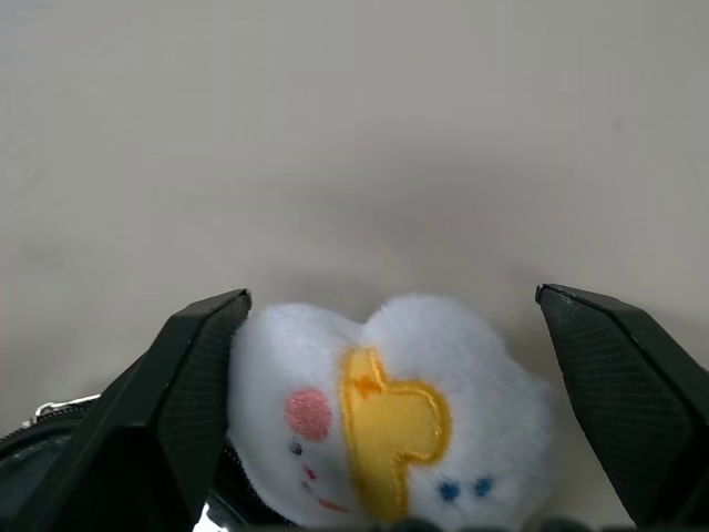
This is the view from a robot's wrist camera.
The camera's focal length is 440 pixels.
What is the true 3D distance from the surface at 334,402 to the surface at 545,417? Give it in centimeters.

Around 4 cm

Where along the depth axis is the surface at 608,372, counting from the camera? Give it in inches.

Around 3 in

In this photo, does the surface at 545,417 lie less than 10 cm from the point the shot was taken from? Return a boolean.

True

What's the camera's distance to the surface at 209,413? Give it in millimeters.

Around 77 mm

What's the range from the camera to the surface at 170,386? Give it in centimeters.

Around 6 cm

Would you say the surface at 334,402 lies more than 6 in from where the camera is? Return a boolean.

False

